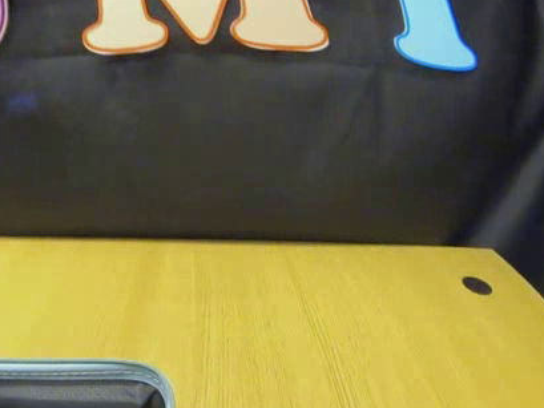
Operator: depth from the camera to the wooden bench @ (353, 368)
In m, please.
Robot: 0.453 m
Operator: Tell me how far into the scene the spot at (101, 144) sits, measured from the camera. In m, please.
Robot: 0.610 m
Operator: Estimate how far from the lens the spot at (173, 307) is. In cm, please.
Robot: 50.9 cm
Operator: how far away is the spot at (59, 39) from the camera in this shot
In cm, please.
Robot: 54.2 cm
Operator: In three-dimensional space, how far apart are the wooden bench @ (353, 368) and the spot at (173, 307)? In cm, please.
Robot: 23.9 cm
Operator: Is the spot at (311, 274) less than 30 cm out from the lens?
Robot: No
